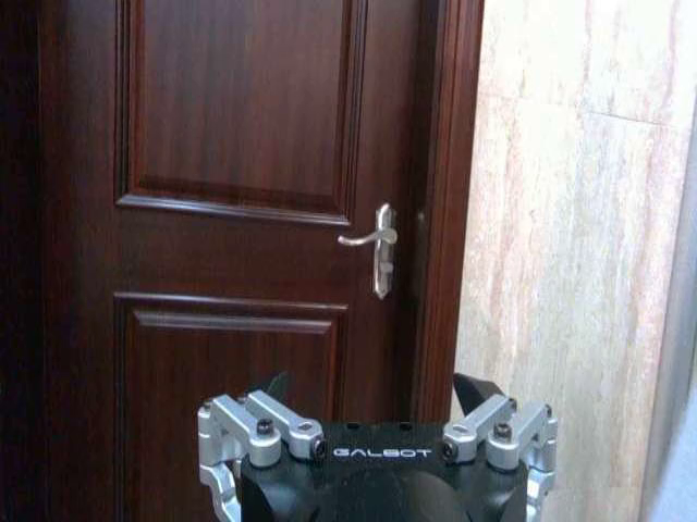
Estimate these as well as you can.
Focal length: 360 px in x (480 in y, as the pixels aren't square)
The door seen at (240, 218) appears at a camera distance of 683mm.
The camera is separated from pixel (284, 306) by 710mm.
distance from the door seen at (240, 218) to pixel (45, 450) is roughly 477mm
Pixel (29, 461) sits 622mm from the camera.
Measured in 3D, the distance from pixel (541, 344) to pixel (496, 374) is 106mm.
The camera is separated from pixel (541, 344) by 705mm.
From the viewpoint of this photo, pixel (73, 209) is 630mm away.
